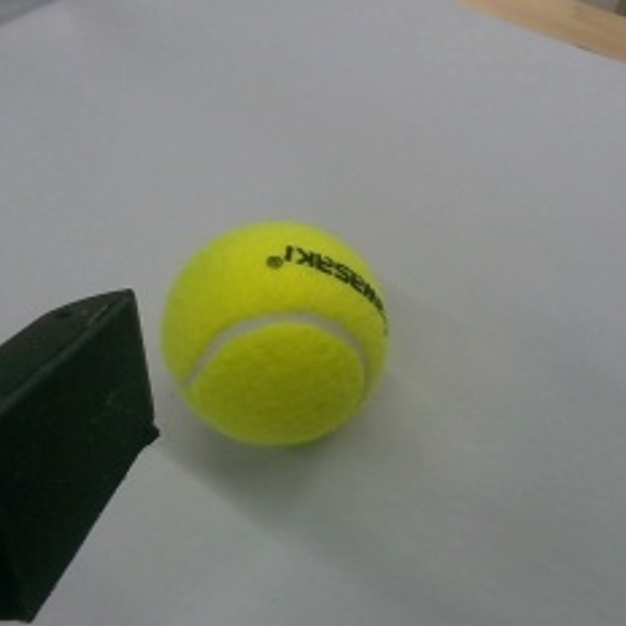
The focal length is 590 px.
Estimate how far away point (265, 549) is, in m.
0.174
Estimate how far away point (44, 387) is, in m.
0.067
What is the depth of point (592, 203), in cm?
27.0
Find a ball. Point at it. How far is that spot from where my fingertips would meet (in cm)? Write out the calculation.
Where the fingertips would meet: at (428, 357), depth ≈ 11.2 cm
Ball: at (276, 333), depth ≈ 14.8 cm
Ahead = object depth - fingertip depth = 14.8 - 11.2 = 3.6 cm
Right of the fingertips ≈ -3.5 cm
Down from the fingertips ≈ -0.4 cm
Distance = √(ahead² + right² + down²) = √(3.6² + (-3.5)² + (-0.4)²) = 5.0 cm
